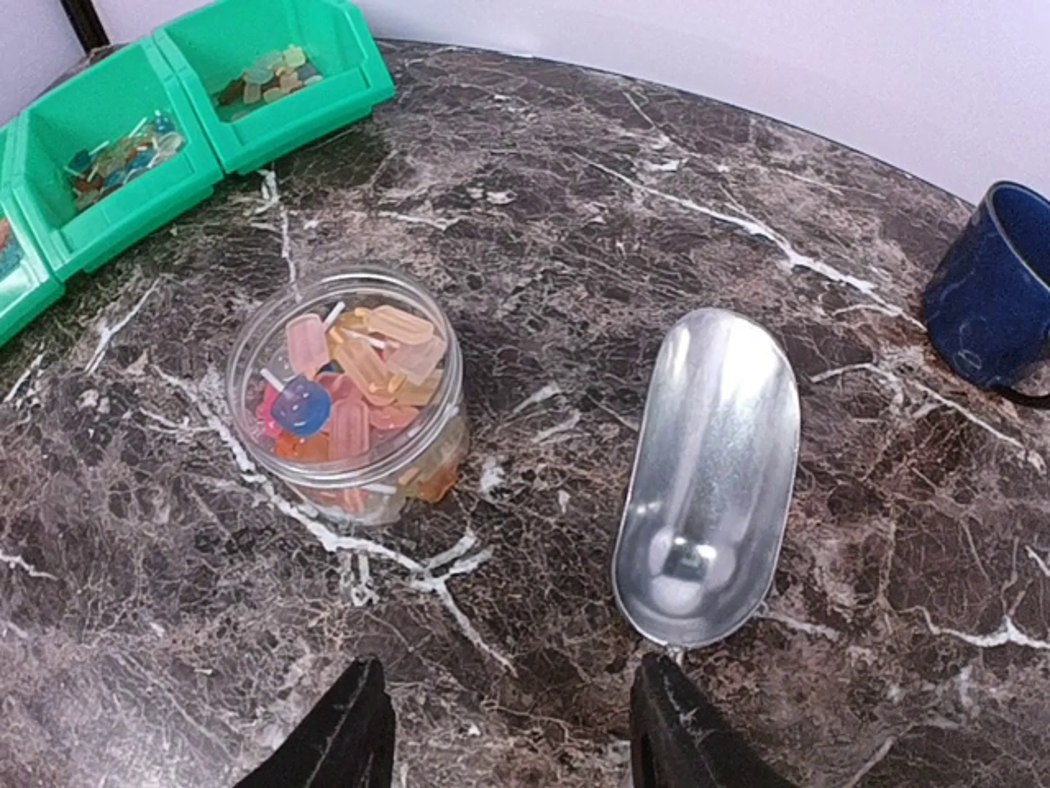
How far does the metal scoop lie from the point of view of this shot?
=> Around 168 millimetres.
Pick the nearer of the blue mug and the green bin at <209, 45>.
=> The blue mug is the nearer one.
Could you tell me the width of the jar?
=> My estimate is 78 millimetres.
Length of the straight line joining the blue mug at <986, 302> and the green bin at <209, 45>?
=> ~549 millimetres
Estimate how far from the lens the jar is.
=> I'd say 184 millimetres.
